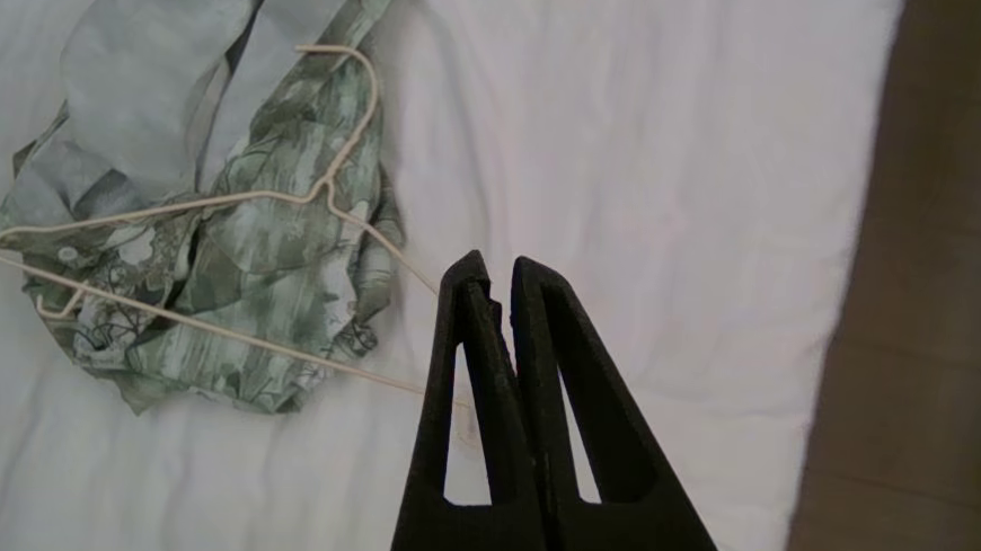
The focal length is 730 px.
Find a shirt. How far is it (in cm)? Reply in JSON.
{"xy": [212, 272], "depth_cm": 49.9}
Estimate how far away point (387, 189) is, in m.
0.530
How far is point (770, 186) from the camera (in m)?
0.524
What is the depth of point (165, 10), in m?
0.489
